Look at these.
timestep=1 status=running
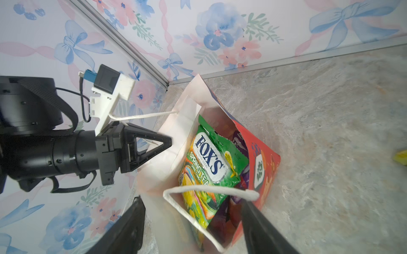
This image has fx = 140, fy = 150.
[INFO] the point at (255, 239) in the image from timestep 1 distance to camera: 0.080 metres
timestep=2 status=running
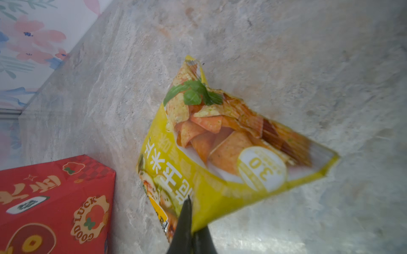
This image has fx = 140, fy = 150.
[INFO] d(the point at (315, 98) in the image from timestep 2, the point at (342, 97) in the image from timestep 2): 0.018 metres
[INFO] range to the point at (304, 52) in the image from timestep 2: 0.128 metres
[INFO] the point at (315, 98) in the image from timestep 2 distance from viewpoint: 0.125 metres
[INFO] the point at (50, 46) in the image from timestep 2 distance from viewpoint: 0.344 metres
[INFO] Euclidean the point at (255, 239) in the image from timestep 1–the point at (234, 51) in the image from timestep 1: 0.537 metres
